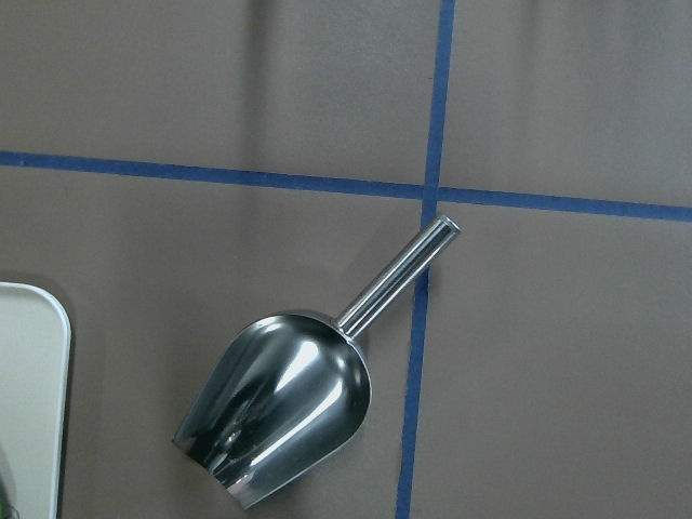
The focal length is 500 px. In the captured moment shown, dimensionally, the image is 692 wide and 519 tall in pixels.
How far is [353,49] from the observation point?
0.351 metres

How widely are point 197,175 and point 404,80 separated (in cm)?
16.1

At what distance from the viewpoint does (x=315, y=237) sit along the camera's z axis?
13.89 inches

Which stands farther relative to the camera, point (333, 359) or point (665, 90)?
point (665, 90)

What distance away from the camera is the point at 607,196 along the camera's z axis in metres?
0.353

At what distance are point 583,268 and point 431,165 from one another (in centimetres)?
12.9

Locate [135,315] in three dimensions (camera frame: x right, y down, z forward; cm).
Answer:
(-14.9, 4.0, 35.3)

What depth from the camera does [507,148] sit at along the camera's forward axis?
1.156ft

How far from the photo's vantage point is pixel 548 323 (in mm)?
354

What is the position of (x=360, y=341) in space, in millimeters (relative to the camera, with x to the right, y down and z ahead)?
(9, 59, 354)

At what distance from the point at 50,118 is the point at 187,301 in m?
0.161

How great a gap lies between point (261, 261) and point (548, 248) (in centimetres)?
20.3

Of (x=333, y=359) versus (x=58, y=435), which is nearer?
(x=333, y=359)

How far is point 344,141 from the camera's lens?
13.86 inches

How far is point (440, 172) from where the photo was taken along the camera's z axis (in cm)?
35.2

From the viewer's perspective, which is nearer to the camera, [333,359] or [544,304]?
[333,359]

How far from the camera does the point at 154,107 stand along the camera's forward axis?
1.153 ft

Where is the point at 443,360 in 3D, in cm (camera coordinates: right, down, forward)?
(6.8, 7.3, 35.4)

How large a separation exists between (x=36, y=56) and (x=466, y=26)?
30.4 cm

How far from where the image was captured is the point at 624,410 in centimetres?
35.5

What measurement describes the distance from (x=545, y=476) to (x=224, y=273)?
27.0 cm
